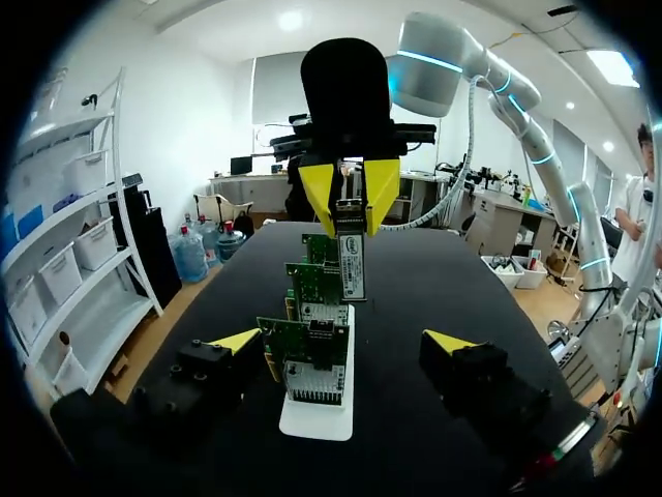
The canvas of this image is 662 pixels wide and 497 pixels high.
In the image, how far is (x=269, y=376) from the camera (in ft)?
0.78

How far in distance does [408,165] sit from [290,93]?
194.5 cm

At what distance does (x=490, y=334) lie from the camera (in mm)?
295

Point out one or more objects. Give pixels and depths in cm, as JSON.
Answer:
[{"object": "board", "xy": [311, 343], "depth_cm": 13.9}]

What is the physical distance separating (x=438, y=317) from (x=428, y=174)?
268.4 centimetres

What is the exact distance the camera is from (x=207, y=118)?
1.98 metres

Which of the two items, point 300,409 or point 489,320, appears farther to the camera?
point 489,320

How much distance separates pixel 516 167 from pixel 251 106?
400.7 cm

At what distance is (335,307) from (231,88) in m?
3.57

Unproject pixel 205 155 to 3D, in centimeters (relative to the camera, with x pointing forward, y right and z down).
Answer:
(214.5, -170.8, -122.1)

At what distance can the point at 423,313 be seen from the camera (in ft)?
1.17

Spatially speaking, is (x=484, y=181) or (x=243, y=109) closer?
(x=484, y=181)

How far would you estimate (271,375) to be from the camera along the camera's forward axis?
24.1 cm

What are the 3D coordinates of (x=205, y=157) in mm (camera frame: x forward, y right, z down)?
(2156, -1711, -1197)

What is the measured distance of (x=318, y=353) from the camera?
5.68 inches

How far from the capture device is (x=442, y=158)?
260.5 centimetres

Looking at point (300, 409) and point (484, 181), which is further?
point (484, 181)

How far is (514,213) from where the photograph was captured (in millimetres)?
1546
